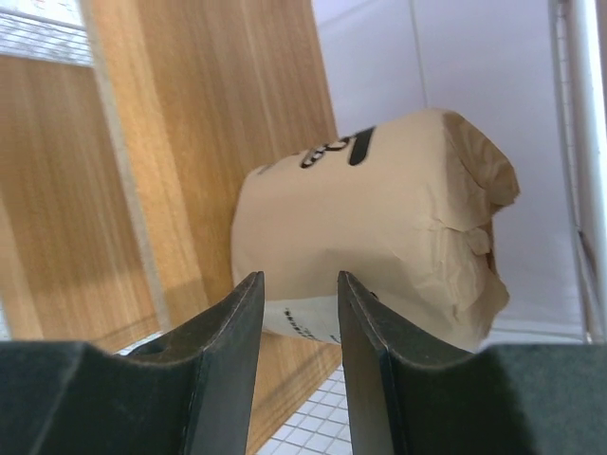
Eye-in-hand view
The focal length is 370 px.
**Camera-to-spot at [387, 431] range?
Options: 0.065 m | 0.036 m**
0.065 m

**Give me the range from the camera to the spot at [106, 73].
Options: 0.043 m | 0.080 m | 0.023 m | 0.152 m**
0.152 m

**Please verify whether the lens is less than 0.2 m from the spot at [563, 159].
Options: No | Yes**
No

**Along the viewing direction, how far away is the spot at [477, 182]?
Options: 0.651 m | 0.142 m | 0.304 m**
0.142 m

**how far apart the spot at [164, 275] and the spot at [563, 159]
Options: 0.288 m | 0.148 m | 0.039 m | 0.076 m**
0.288 m

